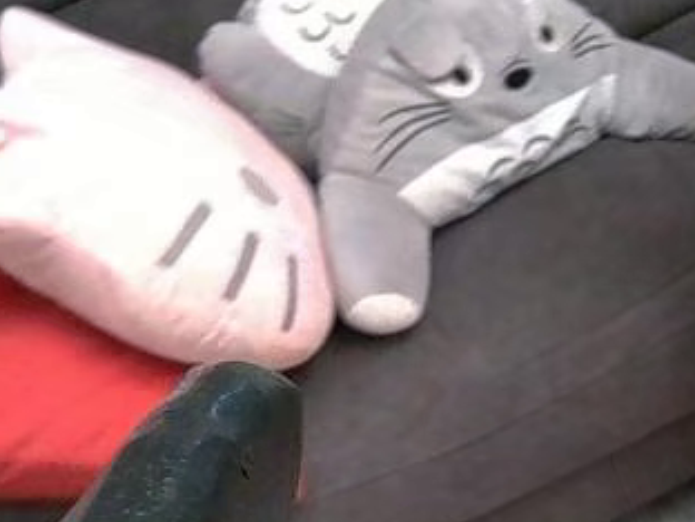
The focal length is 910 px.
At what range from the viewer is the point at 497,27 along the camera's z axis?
2.925 ft

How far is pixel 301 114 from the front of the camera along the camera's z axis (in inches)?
38.20

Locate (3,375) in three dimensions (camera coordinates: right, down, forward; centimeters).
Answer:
(-25.2, 8.6, 70.7)

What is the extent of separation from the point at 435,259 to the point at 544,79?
0.22m

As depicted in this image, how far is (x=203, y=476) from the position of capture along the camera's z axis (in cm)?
7.3

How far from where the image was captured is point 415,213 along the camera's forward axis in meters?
0.86

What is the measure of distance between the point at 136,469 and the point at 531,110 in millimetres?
871

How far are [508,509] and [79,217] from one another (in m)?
0.50

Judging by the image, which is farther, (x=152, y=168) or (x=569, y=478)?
(x=569, y=478)

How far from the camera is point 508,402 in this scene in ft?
2.70

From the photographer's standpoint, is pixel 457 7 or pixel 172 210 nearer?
pixel 172 210

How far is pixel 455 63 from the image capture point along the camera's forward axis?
0.87 m

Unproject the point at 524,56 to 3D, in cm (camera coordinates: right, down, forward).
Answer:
(17.5, -20.0, 89.9)

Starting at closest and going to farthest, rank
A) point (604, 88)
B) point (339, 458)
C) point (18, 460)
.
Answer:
point (18, 460)
point (339, 458)
point (604, 88)

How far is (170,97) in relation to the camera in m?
0.84

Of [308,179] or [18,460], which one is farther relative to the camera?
[308,179]

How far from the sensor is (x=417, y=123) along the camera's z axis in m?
0.87

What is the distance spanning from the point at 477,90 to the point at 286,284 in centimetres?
28.2

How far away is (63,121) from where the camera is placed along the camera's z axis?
28.40 inches

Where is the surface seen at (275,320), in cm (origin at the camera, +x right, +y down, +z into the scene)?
(-5.5, 4.7, 73.3)

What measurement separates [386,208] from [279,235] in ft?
0.41

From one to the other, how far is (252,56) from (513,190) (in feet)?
0.99

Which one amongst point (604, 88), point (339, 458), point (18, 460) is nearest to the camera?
point (18, 460)
